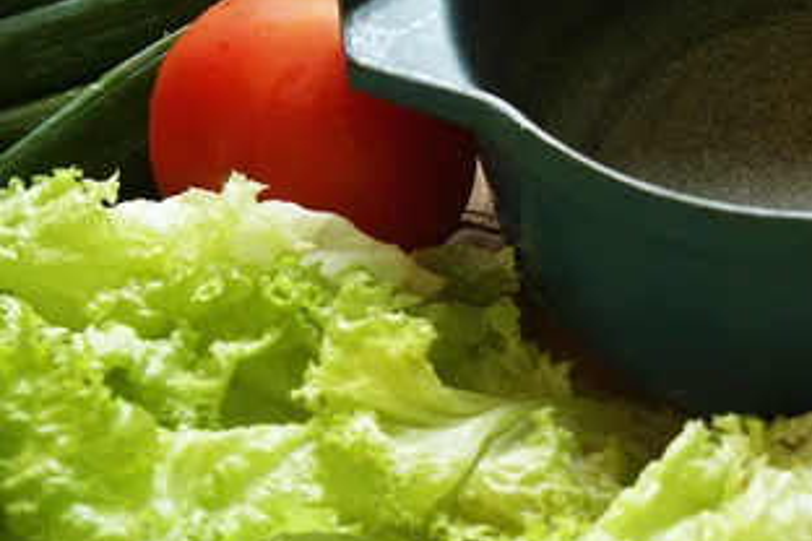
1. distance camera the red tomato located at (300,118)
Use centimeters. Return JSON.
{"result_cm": 63.5}
